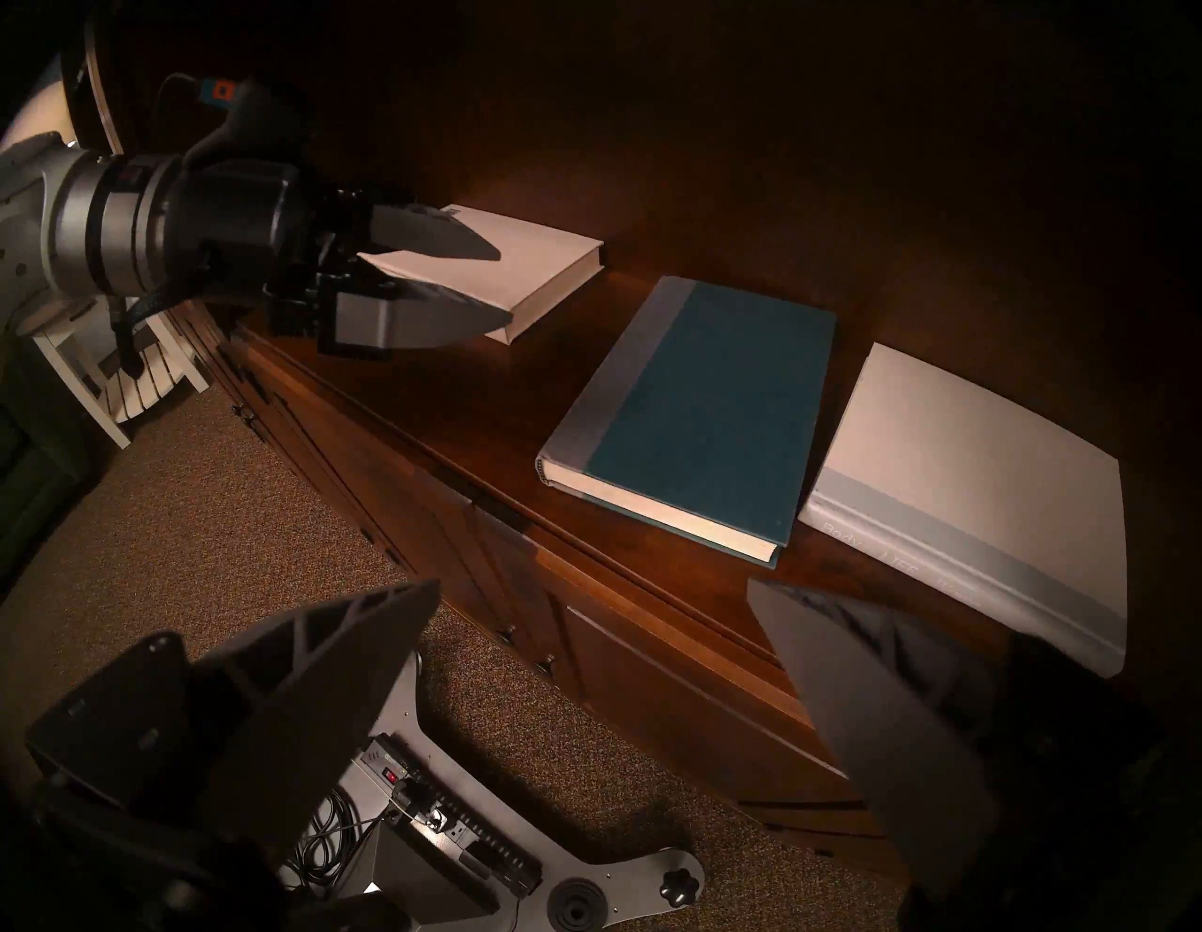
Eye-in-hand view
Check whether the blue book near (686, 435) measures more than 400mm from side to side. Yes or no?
No
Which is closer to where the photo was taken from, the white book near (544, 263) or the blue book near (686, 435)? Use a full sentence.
Of the white book near (544, 263) and the blue book near (686, 435), the camera is closer to the blue book.
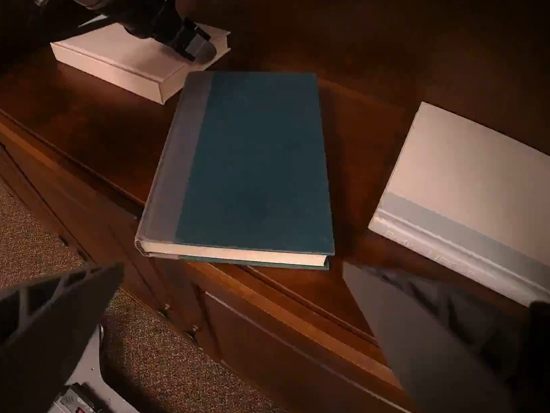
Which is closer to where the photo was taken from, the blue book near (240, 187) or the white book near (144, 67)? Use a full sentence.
Of the blue book near (240, 187) and the white book near (144, 67), the camera is closer to the blue book.
